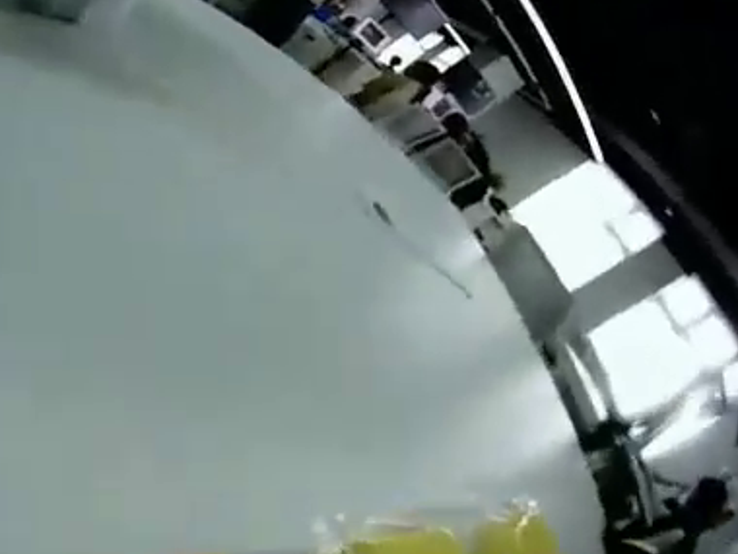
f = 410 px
Query: Can you tell how far the point at (544, 208) is from the camera?
Result: ~5.449 m
Query: Could you estimate how far the point at (587, 418) is from the camera?
Result: ~1.957 m
Query: Along the viewing direction, how far away is the point at (340, 364)?
Result: ~0.260 m
Query: Which is the more distant of the point at (441, 393) and the point at (344, 323)?
Result: the point at (441, 393)
